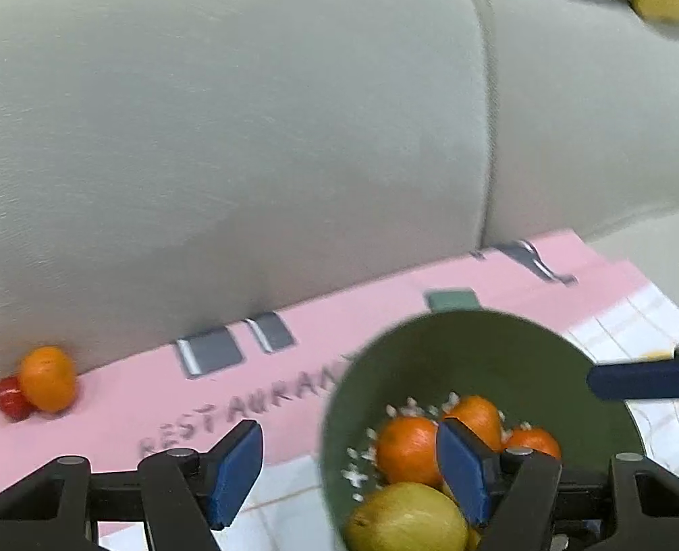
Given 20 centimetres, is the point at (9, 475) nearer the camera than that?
Nope.

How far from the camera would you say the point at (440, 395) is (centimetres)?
32.4 centimetres.

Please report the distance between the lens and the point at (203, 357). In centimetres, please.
34.0 centimetres.

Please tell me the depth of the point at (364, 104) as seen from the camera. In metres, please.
0.363 metres.

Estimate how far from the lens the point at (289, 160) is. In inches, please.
13.8 inches.

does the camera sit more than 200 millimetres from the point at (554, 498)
Nope.

